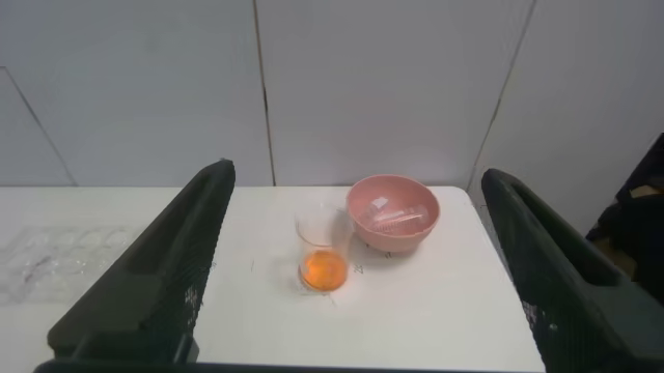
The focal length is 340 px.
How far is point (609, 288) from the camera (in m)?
0.074
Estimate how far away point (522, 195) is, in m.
0.107
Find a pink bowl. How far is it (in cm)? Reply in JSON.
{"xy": [407, 195], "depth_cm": 59.4}
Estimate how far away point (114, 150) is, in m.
0.616
